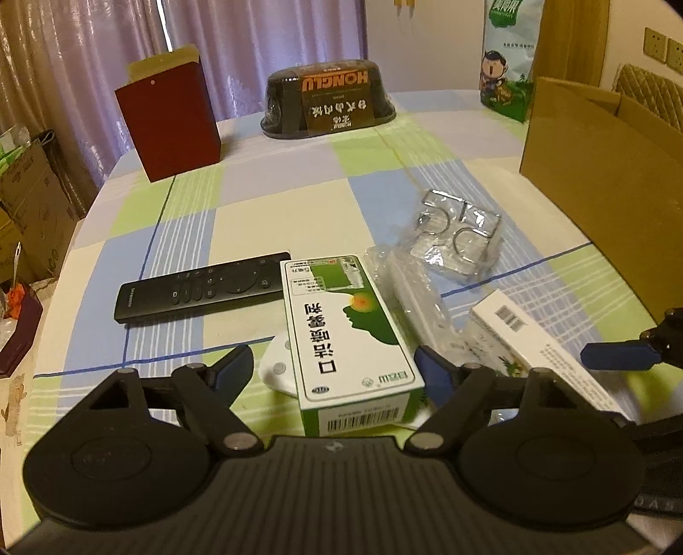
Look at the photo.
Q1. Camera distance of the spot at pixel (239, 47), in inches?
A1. 40.9 inches or so.

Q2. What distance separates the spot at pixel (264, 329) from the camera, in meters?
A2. 0.216 meters or so.

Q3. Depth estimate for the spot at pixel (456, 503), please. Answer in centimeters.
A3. Depth: 4.2 centimeters.

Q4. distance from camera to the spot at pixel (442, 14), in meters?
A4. About 0.583 meters.

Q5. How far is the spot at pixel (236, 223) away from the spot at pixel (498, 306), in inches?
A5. Looks like 9.5 inches.

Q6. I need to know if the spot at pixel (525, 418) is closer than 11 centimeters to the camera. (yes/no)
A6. Yes

